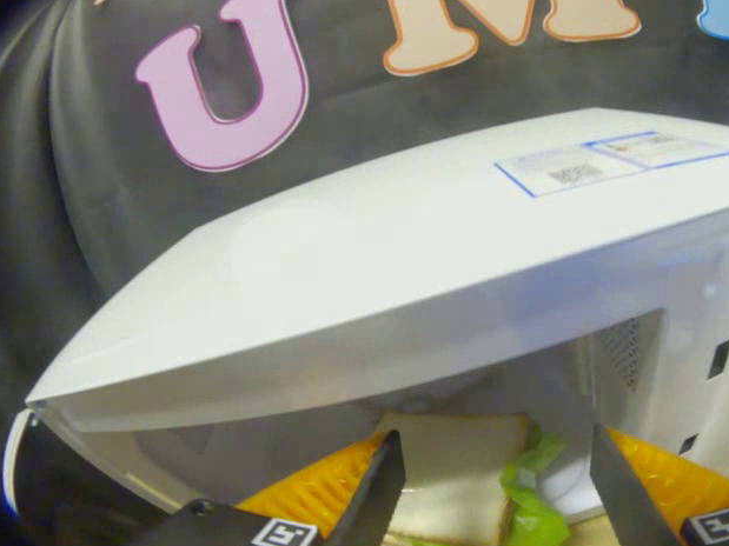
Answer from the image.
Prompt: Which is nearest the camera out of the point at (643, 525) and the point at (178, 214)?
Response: The point at (643, 525)

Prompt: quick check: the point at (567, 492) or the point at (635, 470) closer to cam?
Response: The point at (635, 470)

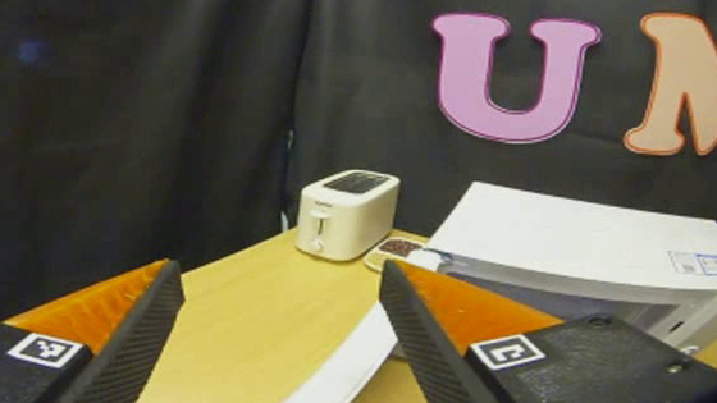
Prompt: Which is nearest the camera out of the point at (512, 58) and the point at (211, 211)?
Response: The point at (512, 58)

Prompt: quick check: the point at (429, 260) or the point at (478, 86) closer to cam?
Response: The point at (429, 260)

